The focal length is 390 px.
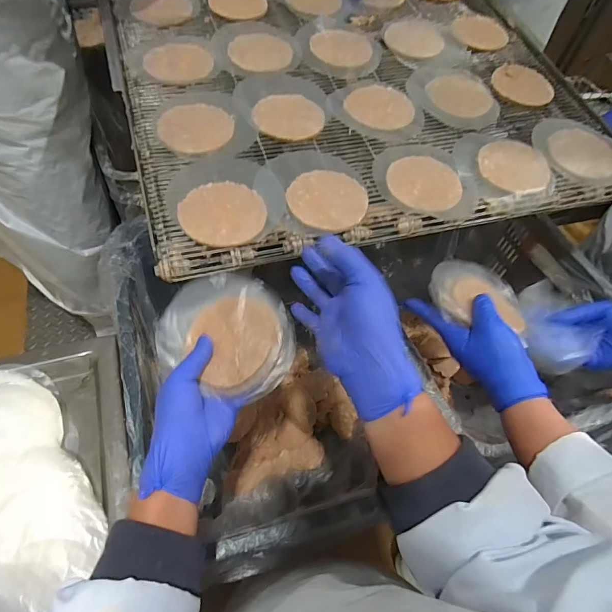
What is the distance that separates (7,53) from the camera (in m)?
0.567

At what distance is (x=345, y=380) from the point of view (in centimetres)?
30.7

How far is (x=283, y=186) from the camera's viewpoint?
0.442 meters

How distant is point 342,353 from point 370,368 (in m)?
0.024

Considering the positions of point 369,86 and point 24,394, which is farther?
point 369,86

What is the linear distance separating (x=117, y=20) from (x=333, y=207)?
0.453 metres

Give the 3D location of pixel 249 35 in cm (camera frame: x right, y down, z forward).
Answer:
(-8.1, -37.1, 58.4)

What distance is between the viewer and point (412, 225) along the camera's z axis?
0.454 metres

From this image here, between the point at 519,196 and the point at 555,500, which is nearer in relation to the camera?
the point at 555,500

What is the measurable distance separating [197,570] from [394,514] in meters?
0.168

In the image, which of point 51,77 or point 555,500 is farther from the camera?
point 51,77

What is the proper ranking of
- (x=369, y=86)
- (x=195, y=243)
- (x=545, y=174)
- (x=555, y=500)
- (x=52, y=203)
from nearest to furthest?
(x=555, y=500) < (x=195, y=243) < (x=545, y=174) < (x=369, y=86) < (x=52, y=203)

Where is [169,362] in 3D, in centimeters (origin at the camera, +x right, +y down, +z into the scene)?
(-13.5, 5.7, 37.5)

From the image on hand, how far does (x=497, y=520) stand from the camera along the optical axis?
255 mm

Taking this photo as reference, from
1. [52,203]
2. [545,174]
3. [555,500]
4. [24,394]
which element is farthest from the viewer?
[52,203]

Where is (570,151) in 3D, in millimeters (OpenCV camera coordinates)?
(331, -189, 536)

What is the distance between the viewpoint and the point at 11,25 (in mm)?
559

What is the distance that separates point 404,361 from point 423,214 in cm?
21.0

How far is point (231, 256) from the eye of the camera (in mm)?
399

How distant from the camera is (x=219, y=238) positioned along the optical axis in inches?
15.56

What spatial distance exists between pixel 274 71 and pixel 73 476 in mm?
568

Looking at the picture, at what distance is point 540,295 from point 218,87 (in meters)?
0.489

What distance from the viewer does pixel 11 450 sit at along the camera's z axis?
406 millimetres
